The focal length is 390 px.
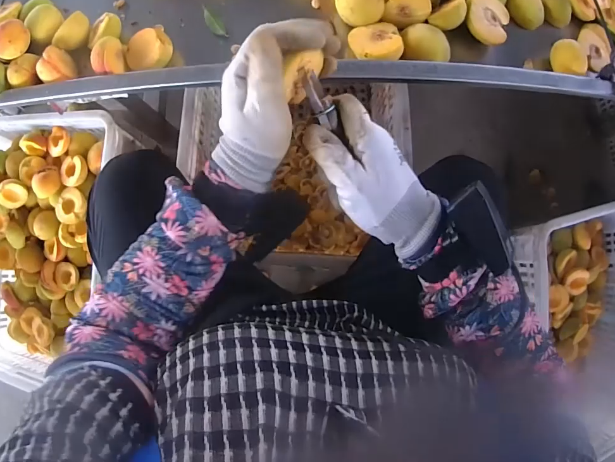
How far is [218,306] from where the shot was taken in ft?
1.466

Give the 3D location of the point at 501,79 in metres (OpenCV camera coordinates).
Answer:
(0.242, -0.169, 0.403)

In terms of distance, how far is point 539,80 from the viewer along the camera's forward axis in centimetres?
41.0

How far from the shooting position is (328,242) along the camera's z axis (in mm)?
774

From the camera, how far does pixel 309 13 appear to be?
48.6cm

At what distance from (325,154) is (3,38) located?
1.494 ft

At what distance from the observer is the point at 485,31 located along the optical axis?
41.6cm

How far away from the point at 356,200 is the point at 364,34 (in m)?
0.244

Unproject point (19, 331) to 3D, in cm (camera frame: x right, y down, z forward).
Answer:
(-61.2, 24.8, 66.6)

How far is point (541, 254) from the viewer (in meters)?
0.563

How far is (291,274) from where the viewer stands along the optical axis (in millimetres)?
835

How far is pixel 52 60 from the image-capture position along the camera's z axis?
0.389 metres

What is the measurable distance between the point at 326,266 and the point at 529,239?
1.363 ft

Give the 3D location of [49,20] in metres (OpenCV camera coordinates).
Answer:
(-0.356, -0.291, 0.399)

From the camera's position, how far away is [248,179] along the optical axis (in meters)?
0.301

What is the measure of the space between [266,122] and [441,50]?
0.927 ft

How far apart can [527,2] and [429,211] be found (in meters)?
0.396
